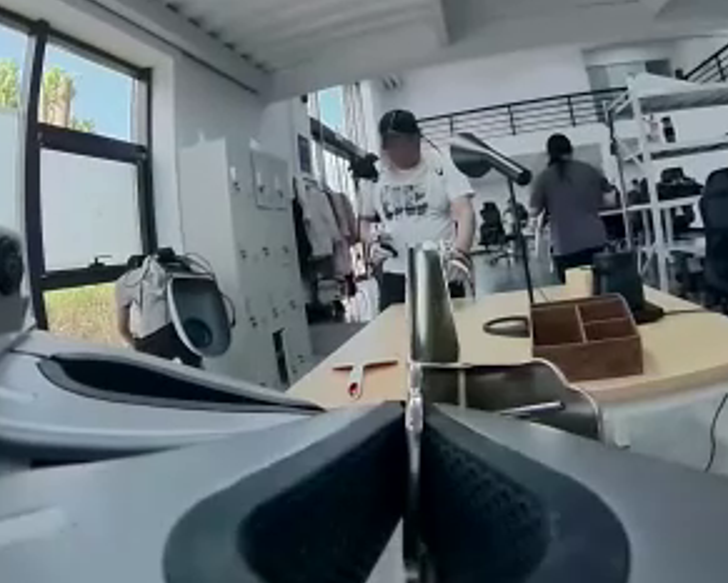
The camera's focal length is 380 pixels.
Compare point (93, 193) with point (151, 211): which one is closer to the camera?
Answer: point (93, 193)
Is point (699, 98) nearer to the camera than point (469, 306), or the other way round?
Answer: point (469, 306)
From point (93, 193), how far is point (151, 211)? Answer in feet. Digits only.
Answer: 3.6
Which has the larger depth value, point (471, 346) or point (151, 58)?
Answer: point (151, 58)
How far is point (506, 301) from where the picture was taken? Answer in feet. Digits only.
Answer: 11.3
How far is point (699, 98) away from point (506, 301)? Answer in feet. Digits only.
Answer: 22.3
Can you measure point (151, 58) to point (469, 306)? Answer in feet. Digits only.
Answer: 23.9
